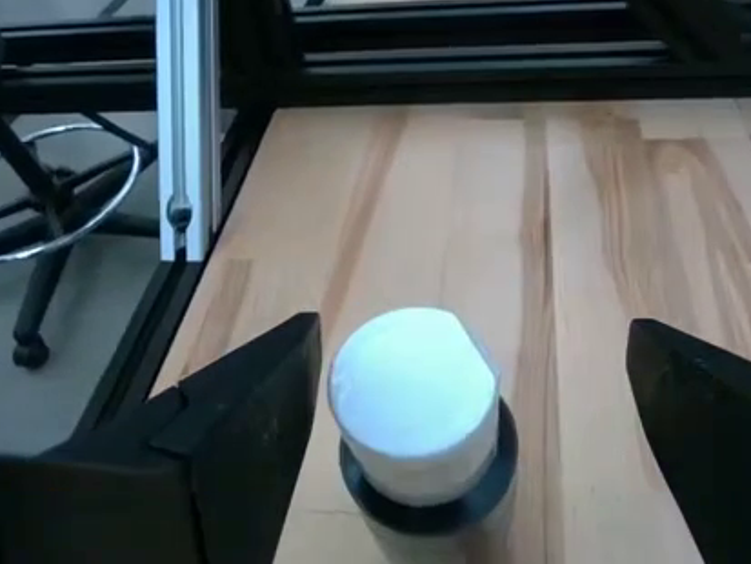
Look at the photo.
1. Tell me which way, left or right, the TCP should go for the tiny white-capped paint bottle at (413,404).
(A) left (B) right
A
